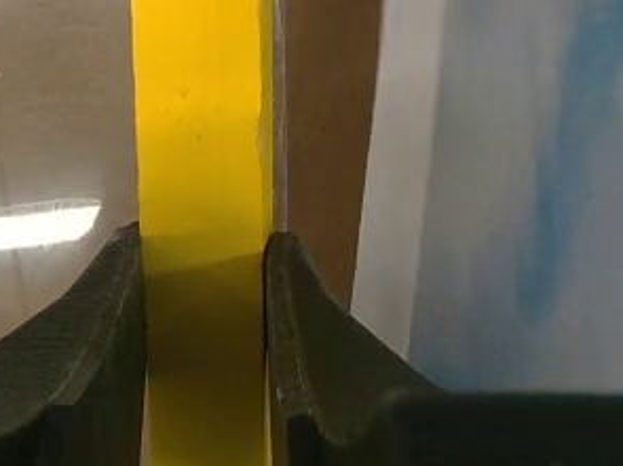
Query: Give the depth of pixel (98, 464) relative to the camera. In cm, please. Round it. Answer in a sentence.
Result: Relative to the camera, pixel (98, 464) sits at a depth of 9 cm.
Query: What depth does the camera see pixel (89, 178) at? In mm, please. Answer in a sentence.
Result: The distance from the camera to pixel (89, 178) is 209 mm.
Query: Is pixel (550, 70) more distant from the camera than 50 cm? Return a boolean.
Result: False
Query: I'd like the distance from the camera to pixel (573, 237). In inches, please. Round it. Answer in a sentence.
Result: In this image, the depth of pixel (573, 237) is roughly 9 in.
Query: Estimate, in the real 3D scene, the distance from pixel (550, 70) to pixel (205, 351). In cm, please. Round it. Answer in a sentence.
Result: distance from pixel (550, 70) to pixel (205, 351) is roughly 12 cm
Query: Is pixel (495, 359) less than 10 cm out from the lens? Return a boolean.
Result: False
